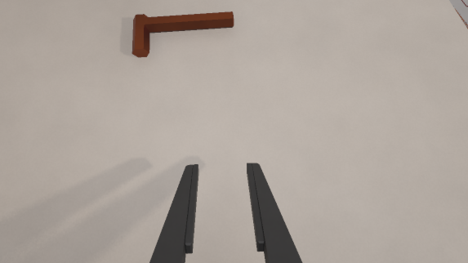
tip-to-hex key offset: left 2.6 cm, up 4.4 cm, forward 7.4 cm
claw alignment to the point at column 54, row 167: left 8.2 cm, down 1.3 cm
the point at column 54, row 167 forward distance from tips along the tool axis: 1.8 cm
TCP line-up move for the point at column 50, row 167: left 8.4 cm, down 1.3 cm
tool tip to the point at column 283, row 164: 3.7 cm
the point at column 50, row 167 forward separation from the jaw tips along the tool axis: 1.8 cm
